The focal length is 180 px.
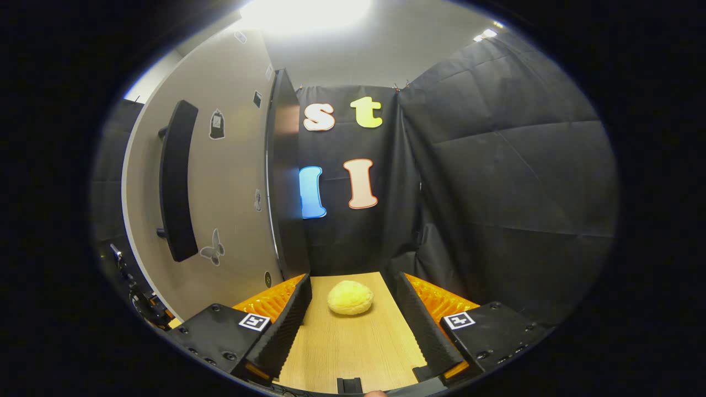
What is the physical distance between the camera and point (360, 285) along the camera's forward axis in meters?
0.54

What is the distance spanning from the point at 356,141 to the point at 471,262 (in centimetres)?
84.8

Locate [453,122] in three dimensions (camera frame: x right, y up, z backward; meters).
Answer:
(0.398, 0.367, -0.556)

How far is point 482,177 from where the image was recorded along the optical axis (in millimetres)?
479

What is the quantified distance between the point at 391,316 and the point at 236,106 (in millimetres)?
728

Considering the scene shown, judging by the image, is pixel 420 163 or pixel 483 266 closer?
pixel 483 266

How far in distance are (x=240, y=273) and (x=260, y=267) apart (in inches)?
3.08

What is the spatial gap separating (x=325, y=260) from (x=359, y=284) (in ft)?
1.36

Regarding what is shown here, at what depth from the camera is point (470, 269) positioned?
552 millimetres

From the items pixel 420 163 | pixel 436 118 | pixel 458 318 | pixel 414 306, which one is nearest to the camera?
pixel 458 318

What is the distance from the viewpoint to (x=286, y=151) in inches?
18.74

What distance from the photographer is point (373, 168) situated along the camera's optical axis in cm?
90.3

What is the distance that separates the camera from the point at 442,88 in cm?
55.2

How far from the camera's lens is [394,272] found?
3.024 feet

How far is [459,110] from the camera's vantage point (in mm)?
505

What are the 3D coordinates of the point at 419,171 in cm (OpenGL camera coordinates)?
(34.0, 18.5, -85.4)

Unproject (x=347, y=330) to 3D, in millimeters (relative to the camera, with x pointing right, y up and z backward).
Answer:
(-21, -449, -409)

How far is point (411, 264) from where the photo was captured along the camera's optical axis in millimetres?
884

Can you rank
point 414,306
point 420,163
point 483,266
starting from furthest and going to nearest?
1. point 420,163
2. point 483,266
3. point 414,306

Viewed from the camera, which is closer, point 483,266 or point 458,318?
point 458,318

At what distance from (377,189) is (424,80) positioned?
0.73 metres

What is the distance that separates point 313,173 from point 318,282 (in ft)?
2.01

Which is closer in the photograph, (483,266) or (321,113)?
(483,266)
